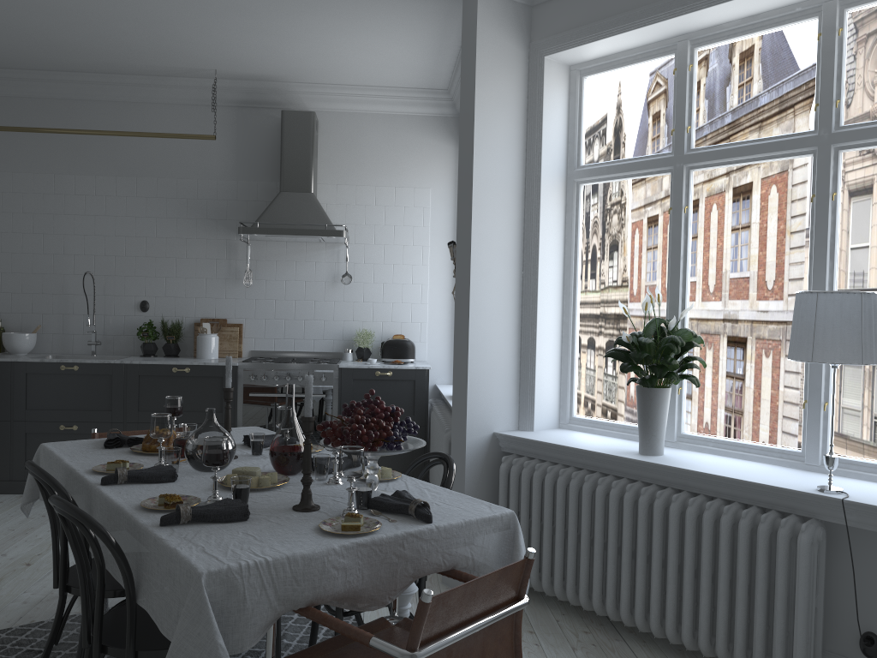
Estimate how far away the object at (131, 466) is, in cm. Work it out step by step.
Edge pixels: (91, 469), (143, 465)
Actual size ≈ 20.1 cm
Apparent size = √((143 - 91)² + (469 - 465)²) = 52 px
Focal length ≈ 760 px
Distance = focal length × actual size / apparent size = 760 × 20.1 / 52 = 293.8 cm
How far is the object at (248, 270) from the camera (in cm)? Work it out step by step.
Edge pixels: (248, 241), (248, 287)
Actual size ≈ 38.3 cm
Apparent size = 287 - 241 = 46 px
Distance = focal length × actual size / apparent size = 760 × 38.3 / 46 = 632.8 cm
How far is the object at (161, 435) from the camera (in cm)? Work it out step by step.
Edge pixels: (160, 412), (160, 464)
Actual size ≈ 20.2 cm
Apparent size = 464 - 412 = 52 px
Distance = focal length × actual size / apparent size = 760 × 20.2 / 52 = 295.2 cm
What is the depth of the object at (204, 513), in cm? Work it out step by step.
Edge pixels: (160, 517), (249, 512)
Actual size ≈ 26.9 cm
Apparent size = √((249 - 160)² + (517 - 512)²) = 89 px
Distance = focal length × actual size / apparent size = 760 × 26.9 / 89 = 229.7 cm
